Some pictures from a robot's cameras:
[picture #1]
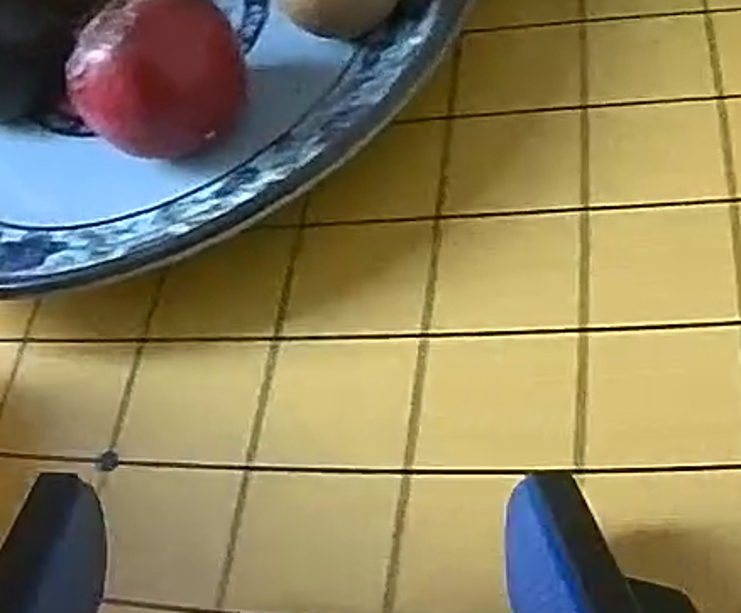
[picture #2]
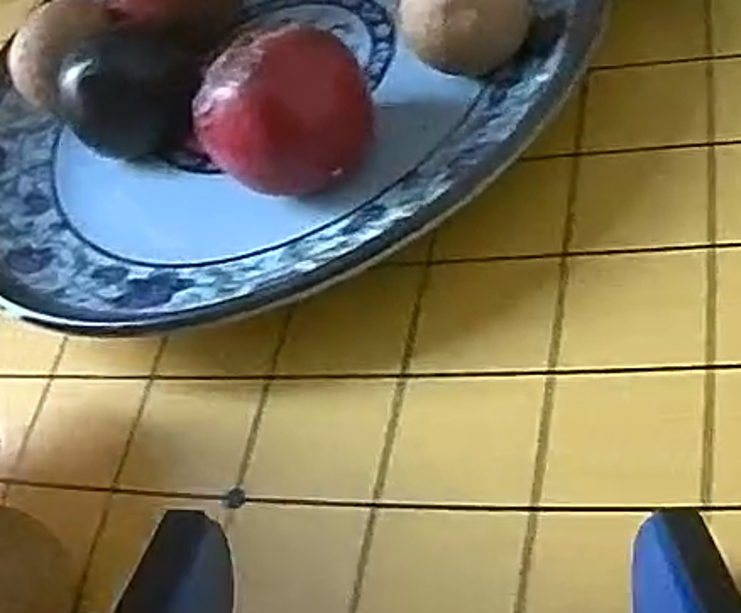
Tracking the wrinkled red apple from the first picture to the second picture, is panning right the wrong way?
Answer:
No.
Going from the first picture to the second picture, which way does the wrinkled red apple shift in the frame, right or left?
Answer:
Right.
